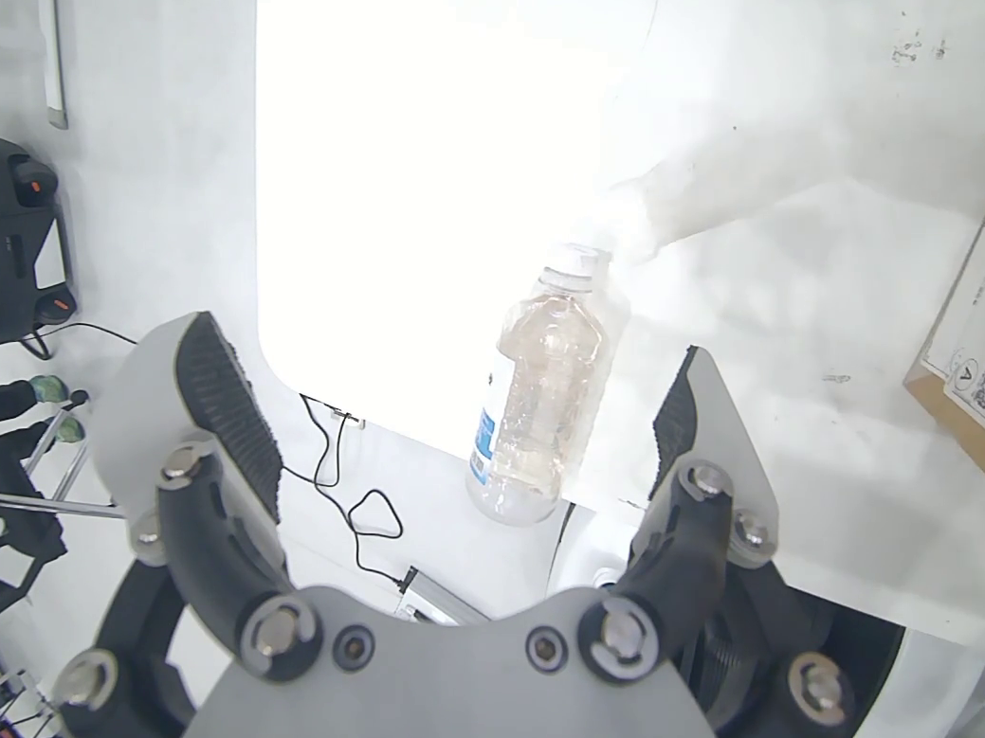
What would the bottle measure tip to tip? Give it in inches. 7.3 inches.
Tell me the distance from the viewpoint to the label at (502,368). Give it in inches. 10.7 inches.
